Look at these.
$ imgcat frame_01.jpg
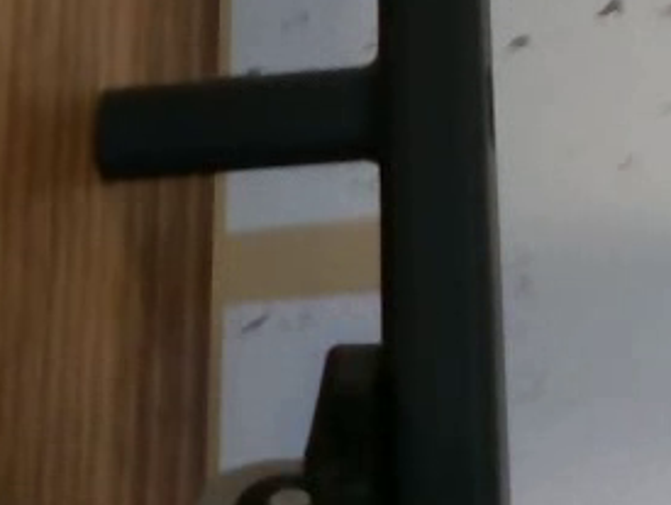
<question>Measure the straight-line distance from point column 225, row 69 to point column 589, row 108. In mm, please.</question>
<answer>about 72 mm</answer>
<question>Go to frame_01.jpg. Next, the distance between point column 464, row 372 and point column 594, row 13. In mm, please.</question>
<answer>about 118 mm</answer>
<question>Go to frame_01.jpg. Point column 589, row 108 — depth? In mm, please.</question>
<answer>about 265 mm</answer>
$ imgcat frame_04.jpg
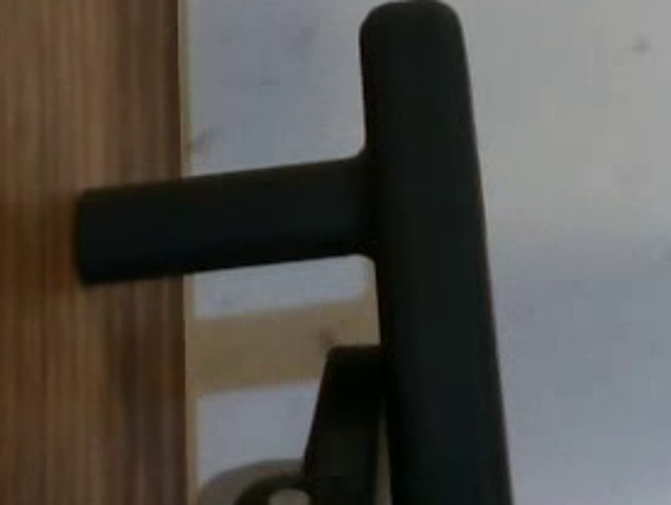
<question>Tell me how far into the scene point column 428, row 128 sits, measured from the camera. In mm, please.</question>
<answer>about 188 mm</answer>
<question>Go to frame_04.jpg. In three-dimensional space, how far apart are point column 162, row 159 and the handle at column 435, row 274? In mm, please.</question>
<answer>about 95 mm</answer>
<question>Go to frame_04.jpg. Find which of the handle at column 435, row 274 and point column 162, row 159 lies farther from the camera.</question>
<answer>point column 162, row 159</answer>
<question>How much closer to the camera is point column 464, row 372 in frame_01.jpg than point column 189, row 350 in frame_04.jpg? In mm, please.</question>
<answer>96 mm</answer>
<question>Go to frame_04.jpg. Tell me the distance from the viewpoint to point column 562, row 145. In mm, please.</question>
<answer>about 267 mm</answer>
